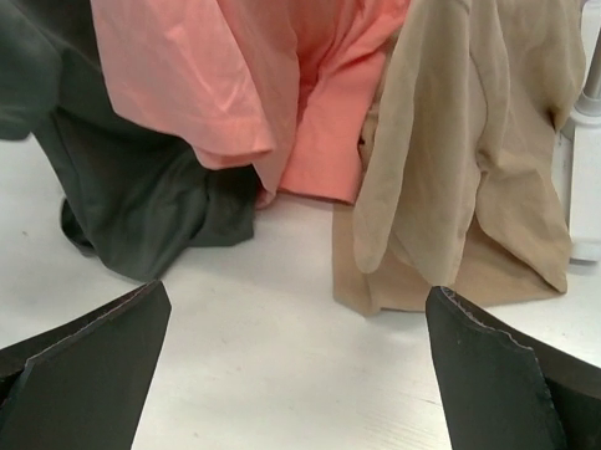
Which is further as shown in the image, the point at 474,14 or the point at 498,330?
the point at 474,14

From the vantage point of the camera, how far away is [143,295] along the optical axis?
0.443 ft

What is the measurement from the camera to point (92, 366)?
0.103 metres

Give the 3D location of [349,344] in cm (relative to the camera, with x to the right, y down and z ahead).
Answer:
(4.4, 10.8, 43.4)

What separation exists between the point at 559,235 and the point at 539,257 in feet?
0.084

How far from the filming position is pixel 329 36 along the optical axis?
55.2 centimetres

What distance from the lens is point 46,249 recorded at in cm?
56.9

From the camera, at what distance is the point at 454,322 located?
122 mm

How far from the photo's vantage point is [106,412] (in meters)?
0.109

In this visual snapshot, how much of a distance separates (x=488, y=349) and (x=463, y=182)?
8.57 inches

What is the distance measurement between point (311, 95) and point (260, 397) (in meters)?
0.334

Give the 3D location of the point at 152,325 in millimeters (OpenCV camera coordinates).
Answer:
(-42, 29, 140)

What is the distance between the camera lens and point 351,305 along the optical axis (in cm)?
45.1

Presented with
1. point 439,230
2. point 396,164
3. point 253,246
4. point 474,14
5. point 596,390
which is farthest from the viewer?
point 253,246

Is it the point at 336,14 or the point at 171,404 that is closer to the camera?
the point at 171,404

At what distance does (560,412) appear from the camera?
2.73 inches

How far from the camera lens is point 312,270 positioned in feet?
1.592

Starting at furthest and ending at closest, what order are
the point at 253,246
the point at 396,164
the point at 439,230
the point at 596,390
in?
the point at 253,246, the point at 439,230, the point at 396,164, the point at 596,390

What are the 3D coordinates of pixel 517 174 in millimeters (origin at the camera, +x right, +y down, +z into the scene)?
(170, -40, 378)

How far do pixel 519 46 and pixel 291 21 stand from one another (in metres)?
0.221

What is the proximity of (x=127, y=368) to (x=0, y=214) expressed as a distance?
23.48 inches

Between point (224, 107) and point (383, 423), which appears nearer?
point (224, 107)
